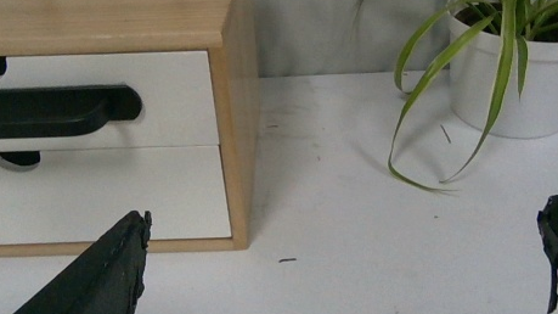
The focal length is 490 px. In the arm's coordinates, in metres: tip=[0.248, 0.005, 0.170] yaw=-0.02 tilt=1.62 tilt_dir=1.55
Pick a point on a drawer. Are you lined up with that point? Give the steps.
Drawer: at (176, 117)
Going straight down, the gripper lands: below the picture
Offset right in the picture: about -0.092 m
Offset up in the picture: about 0.231 m
Picture right, in the arm's axes = (cos(yaw), sin(yaw)) = (cos(-0.02), sin(-0.02)) = (1.000, -0.020)
Picture up, in the arm's axes = (-sin(yaw), cos(yaw)) = (0.020, 1.000)
Move = offset right * picture right + offset up * picture up = -0.092 * (1.000, -0.020) + 0.231 * (0.020, 1.000) = (-0.087, 0.233) m
New position = tip + move = (0.248, 0.005) + (-0.087, 0.233) = (0.161, 0.238) m
Distance to move = sqrt((-0.087)^2 + 0.233^2) = 0.249 m
Lined up (within 0.02 m)? 0.249 >= 0.02, so no
